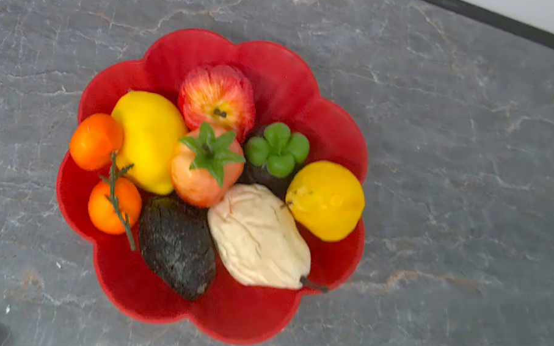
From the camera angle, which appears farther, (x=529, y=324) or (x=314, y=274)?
(x=529, y=324)

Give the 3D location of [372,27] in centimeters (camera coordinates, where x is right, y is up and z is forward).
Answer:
(9.5, 14.7, 49.1)

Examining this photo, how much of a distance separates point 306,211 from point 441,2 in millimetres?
343

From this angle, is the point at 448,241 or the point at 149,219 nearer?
the point at 149,219

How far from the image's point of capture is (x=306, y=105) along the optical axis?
39.0cm

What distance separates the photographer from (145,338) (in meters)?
0.324

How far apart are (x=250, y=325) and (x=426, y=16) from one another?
37.9 cm

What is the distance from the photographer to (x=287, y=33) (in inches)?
18.20

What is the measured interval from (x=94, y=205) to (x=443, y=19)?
0.422 metres

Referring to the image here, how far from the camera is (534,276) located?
435 millimetres

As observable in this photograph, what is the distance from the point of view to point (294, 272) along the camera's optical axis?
303mm

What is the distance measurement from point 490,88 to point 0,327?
1.701 feet

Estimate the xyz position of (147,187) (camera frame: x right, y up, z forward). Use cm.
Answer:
(-11.0, -1.2, 33.3)

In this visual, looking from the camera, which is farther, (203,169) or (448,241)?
(448,241)

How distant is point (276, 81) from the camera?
1.303 feet

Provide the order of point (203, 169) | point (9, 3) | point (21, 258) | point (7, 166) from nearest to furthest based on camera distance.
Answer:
point (203, 169)
point (21, 258)
point (7, 166)
point (9, 3)

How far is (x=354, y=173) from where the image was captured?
1.211 feet

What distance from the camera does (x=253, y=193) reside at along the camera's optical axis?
1.088ft

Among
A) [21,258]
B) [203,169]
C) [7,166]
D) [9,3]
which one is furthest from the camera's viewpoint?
[9,3]

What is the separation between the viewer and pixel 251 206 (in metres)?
0.320

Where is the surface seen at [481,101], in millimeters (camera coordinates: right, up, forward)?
(195, 67, 489)

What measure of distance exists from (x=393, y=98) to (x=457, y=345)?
0.717ft

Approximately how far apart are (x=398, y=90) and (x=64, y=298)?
14.88 inches
